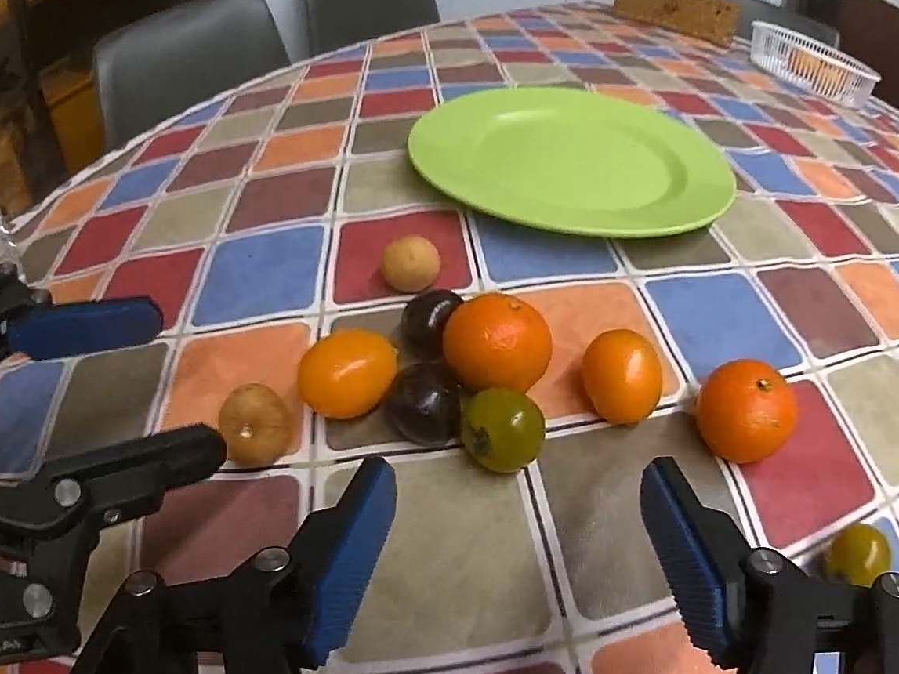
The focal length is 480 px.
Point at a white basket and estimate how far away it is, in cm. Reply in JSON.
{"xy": [811, 60], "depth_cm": 58.3}
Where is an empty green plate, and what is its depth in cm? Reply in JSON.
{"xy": [570, 172], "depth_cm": 30.5}
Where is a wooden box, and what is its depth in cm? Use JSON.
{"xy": [675, 8], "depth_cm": 76.2}
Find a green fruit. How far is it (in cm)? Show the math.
Pixel: (504, 430)
Endpoints: (500, 474), (505, 388)
Apparent size = √((505 - 500)² + (474 - 388)²) = 86 px
True size ≈ 2.9 cm
Depth = focal length × true size / apparent size = 480 × 2.9 / 86 = 16.2 cm
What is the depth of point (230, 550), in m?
0.131
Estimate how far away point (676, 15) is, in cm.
77.0
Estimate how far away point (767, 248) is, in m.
0.275
